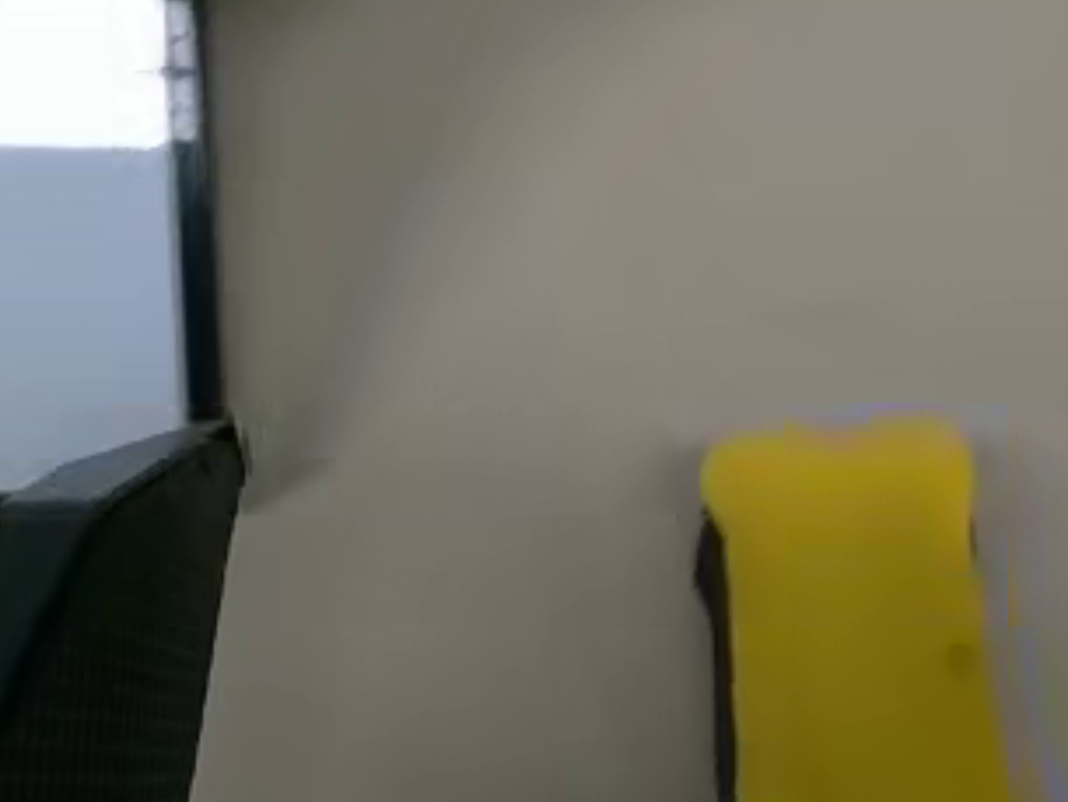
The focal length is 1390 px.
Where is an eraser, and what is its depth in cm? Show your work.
Pixel: (866, 705)
Endpoints: (716, 723), (999, 710)
Size in pixels = sqrt((999 - 716)**2 + (723 - 710)**2) = 283 px
Actual size ~ 3.5 cm
Distance from the camera = focal length * actual size / size in pixels = 1390 * 3.5 / 283 = 17.2 cm
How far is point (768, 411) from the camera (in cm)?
21.3
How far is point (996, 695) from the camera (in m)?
0.184
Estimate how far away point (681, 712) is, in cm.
18.8
